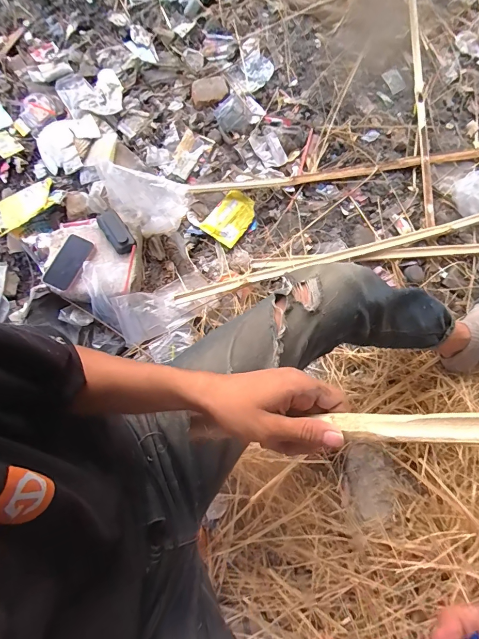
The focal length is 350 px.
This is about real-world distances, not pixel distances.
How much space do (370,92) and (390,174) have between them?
9.95 inches

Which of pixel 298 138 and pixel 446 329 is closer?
pixel 446 329

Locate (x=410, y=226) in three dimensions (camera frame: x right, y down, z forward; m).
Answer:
(0.446, -0.242, 0.916)

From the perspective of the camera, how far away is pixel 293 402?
0.312m

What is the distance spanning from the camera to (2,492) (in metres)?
0.253

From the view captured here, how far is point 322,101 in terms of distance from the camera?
0.974 m

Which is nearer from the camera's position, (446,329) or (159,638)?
(159,638)

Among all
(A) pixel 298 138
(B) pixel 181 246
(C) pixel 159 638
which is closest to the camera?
(C) pixel 159 638

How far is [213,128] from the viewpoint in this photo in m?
0.952

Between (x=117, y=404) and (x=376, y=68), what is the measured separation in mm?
1105

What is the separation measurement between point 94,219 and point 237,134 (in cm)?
44.7

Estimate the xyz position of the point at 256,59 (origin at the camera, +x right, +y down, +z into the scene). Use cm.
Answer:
(4.9, -73.5, 98.9)

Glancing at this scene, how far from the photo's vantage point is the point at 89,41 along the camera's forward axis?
0.967 meters

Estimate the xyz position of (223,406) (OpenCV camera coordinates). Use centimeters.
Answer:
(-1.5, 7.8, 31.4)

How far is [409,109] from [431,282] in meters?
0.490

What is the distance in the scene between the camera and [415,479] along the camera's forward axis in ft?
2.615

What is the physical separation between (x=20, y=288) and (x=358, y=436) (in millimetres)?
854

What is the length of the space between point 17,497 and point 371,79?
1198 mm

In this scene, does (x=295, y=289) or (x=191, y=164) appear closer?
(x=295, y=289)

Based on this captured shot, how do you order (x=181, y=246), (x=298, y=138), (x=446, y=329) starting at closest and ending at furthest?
(x=446, y=329)
(x=181, y=246)
(x=298, y=138)

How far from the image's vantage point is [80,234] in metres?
0.800

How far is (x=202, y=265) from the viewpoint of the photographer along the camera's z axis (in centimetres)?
89.6

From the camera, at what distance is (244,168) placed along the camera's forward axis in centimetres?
95.1
